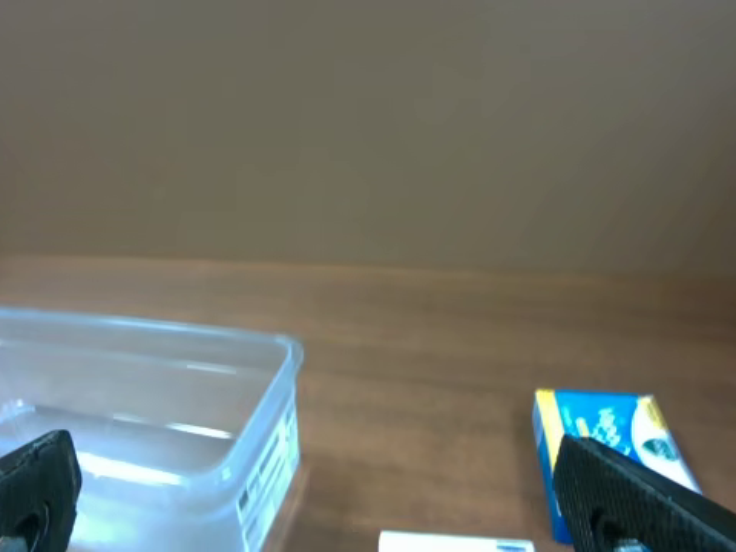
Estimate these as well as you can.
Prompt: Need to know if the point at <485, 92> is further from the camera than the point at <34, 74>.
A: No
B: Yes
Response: A

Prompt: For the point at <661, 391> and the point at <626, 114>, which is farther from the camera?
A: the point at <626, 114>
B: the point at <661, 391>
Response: A

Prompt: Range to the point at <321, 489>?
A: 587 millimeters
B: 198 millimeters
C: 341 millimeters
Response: C

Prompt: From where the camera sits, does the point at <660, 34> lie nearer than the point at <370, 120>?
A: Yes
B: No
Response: A

